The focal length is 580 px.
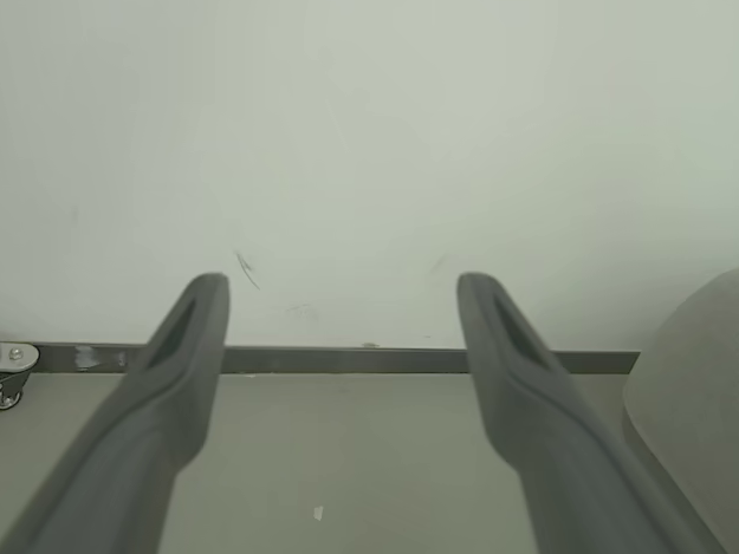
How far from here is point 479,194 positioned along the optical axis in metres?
0.742

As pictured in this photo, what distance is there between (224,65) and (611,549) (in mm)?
612

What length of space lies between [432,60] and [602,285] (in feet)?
1.451

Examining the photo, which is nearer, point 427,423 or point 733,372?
point 733,372

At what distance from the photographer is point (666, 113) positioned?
2.356ft

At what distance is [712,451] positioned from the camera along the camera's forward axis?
23.91 inches

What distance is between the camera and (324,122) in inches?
25.55

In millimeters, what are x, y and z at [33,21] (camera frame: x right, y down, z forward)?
(-333, -252, 536)

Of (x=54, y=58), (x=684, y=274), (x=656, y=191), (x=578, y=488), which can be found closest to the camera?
(x=578, y=488)

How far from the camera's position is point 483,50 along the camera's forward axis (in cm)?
63.4

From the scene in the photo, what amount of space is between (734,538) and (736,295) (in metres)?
0.235

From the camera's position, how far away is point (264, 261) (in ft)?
2.419

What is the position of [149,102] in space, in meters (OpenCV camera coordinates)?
(-0.236, -0.187, 0.600)

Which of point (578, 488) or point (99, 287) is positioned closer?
point (578, 488)

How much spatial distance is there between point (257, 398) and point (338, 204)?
0.932ft

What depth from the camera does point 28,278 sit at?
0.682 metres

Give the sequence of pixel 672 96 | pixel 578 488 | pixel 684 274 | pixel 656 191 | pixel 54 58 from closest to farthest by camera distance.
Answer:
pixel 578 488 → pixel 54 58 → pixel 672 96 → pixel 656 191 → pixel 684 274

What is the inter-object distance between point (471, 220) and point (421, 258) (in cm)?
8.2

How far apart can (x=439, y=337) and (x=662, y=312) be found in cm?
36.1

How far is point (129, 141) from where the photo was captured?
24.35 inches

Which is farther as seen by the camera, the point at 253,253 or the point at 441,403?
the point at 441,403

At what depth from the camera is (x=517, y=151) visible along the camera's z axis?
71.5 cm

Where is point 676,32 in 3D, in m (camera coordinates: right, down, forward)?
(0.363, -0.287, 0.657)
